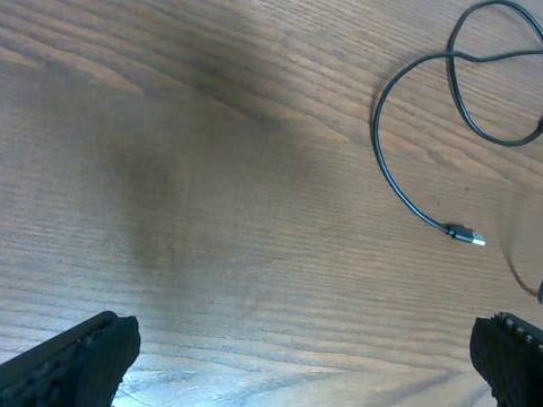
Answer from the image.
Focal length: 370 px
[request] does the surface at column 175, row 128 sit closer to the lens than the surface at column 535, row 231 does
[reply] Yes
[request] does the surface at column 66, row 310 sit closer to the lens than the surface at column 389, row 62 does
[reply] Yes
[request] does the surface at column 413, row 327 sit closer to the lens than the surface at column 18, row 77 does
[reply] No
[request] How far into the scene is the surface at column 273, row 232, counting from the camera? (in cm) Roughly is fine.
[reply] 27
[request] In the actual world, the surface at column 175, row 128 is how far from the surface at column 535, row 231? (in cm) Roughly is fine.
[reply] 36
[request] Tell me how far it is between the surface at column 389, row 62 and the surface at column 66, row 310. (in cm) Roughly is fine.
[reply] 32
